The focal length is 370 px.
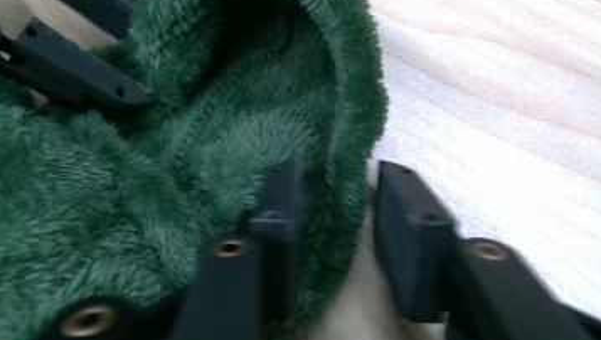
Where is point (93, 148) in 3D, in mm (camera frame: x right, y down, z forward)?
(-55, -6, 97)

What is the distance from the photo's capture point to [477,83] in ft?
0.397

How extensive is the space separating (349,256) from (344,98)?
0.038 metres

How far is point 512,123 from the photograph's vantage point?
11.5cm

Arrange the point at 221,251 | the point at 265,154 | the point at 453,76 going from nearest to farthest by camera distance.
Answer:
the point at 221,251 < the point at 265,154 < the point at 453,76

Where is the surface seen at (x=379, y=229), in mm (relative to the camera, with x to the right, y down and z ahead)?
(19, 15, 90)

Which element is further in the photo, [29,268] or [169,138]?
[169,138]

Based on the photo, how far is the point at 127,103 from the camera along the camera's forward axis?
98 millimetres

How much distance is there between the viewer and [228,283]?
0.197 ft

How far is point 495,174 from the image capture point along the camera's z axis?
4.36 inches

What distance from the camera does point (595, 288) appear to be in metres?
0.097

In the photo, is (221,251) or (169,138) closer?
(221,251)

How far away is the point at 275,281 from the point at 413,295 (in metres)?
0.028

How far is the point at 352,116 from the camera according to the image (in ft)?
0.284

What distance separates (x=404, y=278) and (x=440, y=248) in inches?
0.44

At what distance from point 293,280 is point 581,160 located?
0.094 m

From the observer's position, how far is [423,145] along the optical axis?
118 mm

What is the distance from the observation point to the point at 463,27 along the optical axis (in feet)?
0.422

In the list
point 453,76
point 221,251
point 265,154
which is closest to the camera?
point 221,251

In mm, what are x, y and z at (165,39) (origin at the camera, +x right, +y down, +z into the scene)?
(-38, -37, 102)

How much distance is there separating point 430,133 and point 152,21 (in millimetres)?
90

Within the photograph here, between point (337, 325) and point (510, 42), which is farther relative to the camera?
point (510, 42)

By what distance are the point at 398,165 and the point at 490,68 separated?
0.060 metres
